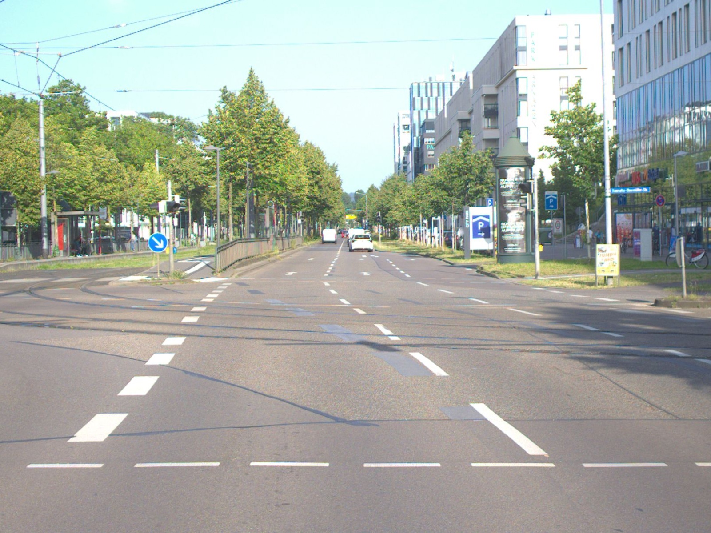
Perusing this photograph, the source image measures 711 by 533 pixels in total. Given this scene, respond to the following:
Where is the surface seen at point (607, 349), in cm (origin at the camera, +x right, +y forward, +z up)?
(299, 1811, -98)

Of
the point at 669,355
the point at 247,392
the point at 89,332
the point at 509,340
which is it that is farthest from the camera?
the point at 89,332

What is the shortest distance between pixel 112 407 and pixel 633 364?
6.05 meters

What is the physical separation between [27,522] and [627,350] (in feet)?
37.5

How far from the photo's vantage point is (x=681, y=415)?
12.3 m

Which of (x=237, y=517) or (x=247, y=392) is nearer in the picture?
(x=237, y=517)

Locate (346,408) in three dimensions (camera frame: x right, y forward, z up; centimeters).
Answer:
(-7, 1264, -117)

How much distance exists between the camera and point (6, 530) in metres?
7.71

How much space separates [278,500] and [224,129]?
58.1 m

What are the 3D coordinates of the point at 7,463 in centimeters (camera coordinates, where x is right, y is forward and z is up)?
(-224, 982, -127)

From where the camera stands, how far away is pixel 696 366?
1603cm

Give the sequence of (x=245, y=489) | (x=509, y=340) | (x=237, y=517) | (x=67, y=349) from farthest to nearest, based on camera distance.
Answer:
(x=509, y=340) → (x=67, y=349) → (x=245, y=489) → (x=237, y=517)

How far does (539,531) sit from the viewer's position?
7.64 m

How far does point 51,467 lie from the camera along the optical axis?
965 cm

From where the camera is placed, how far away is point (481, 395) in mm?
13428

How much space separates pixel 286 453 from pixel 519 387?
4526mm

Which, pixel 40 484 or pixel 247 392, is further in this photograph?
pixel 247 392

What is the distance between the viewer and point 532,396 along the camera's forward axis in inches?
524

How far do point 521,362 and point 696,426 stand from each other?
5202 millimetres

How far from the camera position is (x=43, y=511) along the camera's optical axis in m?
8.12

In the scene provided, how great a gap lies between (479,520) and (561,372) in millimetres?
7637

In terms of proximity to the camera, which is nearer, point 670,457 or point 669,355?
point 670,457

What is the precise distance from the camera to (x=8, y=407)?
42.0 ft
